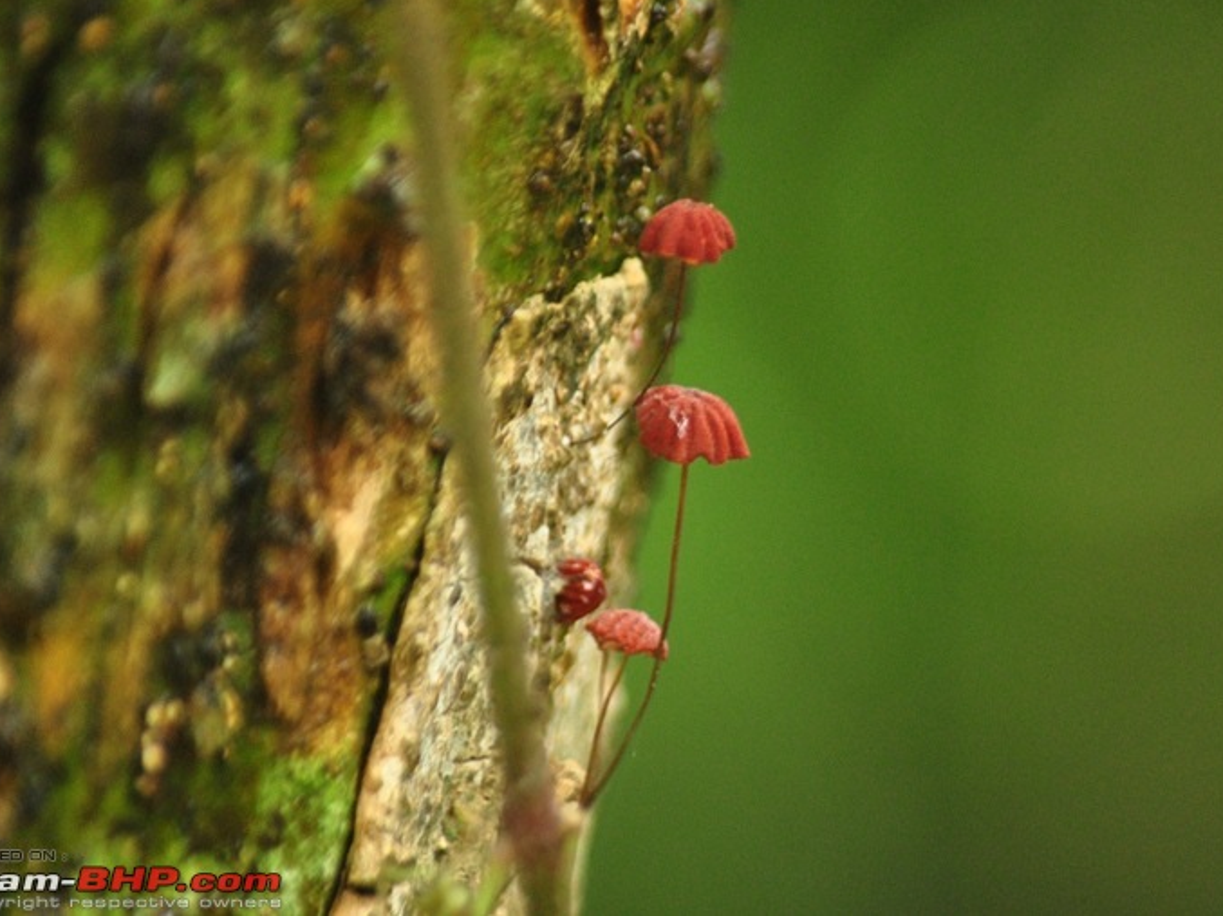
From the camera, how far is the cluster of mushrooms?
149 mm
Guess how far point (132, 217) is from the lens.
120 mm
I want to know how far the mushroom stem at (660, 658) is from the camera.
152 mm
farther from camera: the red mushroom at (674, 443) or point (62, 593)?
the red mushroom at (674, 443)
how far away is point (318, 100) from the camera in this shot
129 mm
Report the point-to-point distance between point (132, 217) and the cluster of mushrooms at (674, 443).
50 mm
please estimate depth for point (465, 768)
142 mm
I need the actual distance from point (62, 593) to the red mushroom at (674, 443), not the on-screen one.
53 mm
